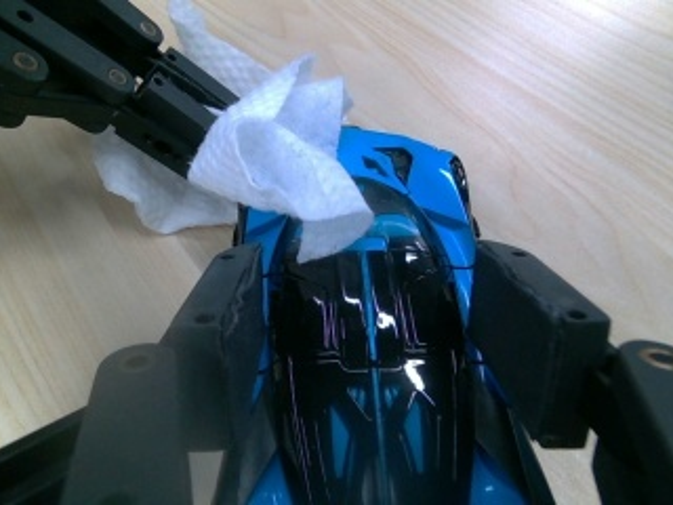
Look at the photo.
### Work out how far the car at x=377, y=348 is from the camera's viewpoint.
around 9.3 cm

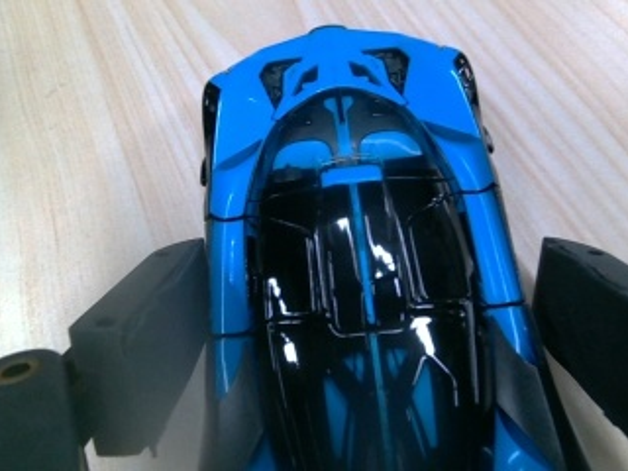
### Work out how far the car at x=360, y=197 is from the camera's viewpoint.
around 8.1 cm

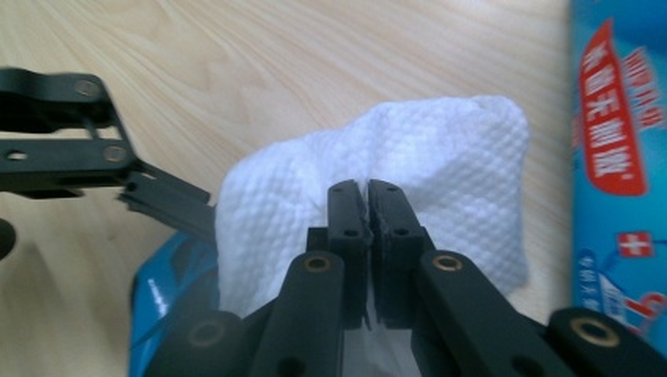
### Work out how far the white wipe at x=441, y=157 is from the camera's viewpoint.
around 9.3 cm

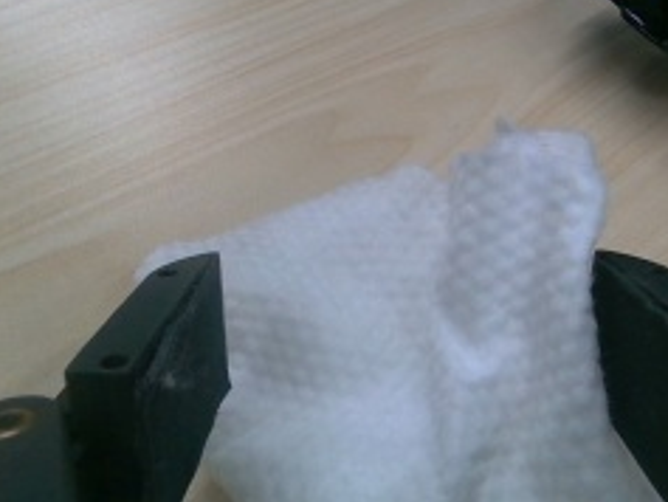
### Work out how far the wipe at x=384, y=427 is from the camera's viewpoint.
around 8.8 cm

